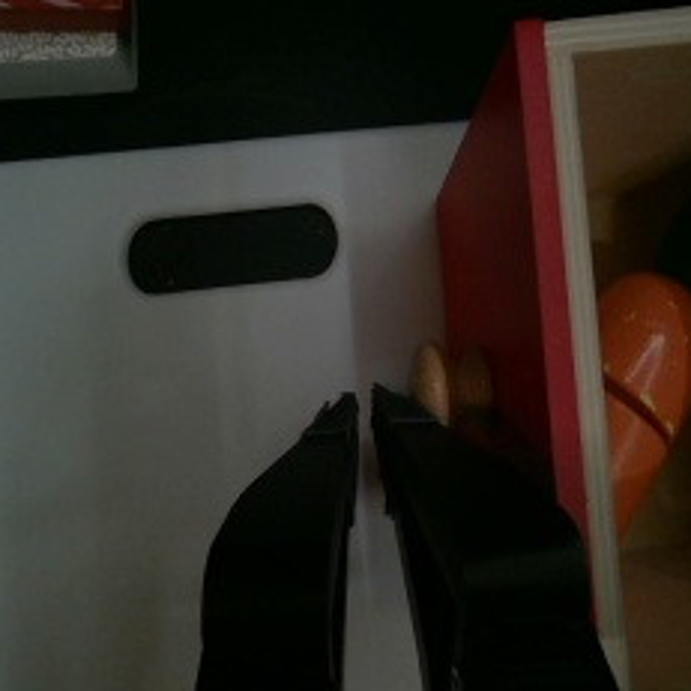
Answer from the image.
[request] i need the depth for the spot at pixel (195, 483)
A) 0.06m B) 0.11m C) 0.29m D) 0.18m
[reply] D
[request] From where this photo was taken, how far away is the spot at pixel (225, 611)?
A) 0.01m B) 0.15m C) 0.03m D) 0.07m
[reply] D
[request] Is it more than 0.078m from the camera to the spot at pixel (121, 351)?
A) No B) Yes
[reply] B
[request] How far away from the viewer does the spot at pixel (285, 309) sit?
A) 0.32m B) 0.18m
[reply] B
